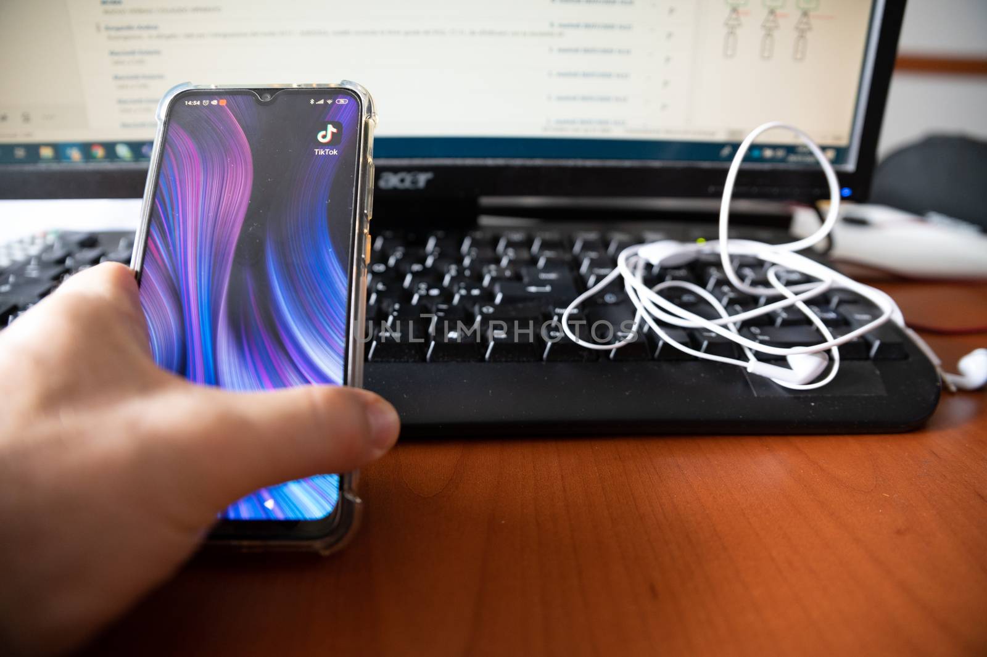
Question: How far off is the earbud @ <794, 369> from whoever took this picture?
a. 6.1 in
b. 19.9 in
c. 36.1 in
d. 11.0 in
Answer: d. 11.0 in

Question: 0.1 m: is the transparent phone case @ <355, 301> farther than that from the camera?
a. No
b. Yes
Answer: b. Yes

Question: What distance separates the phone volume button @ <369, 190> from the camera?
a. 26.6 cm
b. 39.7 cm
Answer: a. 26.6 cm

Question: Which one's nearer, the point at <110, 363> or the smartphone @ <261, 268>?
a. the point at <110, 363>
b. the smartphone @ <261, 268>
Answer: a. the point at <110, 363>

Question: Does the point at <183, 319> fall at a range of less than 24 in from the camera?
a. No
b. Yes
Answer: b. Yes

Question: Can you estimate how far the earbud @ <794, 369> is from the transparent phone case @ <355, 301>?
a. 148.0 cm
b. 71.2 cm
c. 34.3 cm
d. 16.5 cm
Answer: d. 16.5 cm

